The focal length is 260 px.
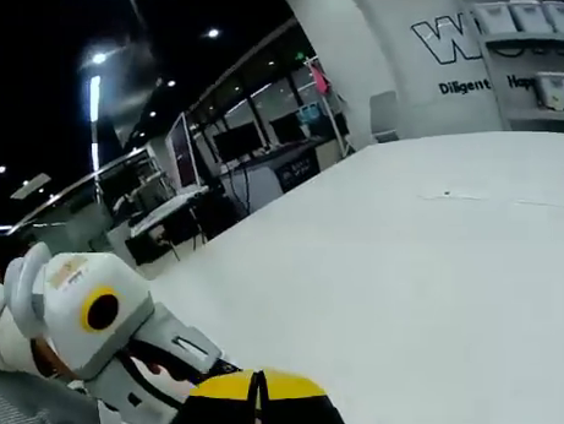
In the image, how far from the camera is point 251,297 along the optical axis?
1.070 ft

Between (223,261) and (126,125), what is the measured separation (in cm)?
70.9

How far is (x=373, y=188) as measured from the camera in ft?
1.818

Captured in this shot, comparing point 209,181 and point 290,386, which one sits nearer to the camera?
point 290,386

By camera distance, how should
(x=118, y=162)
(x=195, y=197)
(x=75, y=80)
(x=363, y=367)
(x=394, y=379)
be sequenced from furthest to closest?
(x=118, y=162)
(x=75, y=80)
(x=195, y=197)
(x=363, y=367)
(x=394, y=379)

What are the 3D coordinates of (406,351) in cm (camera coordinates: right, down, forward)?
(10.2, 10.3, 16.6)

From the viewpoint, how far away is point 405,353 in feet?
0.540

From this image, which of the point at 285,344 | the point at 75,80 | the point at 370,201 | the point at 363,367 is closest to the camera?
the point at 363,367

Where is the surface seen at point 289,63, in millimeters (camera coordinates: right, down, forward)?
(169, -2178, 3354)

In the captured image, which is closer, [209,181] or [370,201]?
[370,201]

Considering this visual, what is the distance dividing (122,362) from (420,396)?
20.3 cm

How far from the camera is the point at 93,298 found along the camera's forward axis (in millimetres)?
103

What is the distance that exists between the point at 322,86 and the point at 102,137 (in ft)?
12.938

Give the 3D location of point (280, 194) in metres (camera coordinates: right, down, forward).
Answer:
(-0.009, -0.151, 2.212)

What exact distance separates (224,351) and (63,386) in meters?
0.227

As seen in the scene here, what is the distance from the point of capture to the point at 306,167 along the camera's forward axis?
235.1 cm

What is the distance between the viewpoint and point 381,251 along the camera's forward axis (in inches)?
12.39

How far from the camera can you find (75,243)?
4.064m

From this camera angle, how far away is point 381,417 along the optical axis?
12.2 cm

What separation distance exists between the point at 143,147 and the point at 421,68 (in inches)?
201.35

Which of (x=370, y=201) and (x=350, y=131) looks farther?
(x=350, y=131)

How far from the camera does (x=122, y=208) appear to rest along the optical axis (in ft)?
11.044
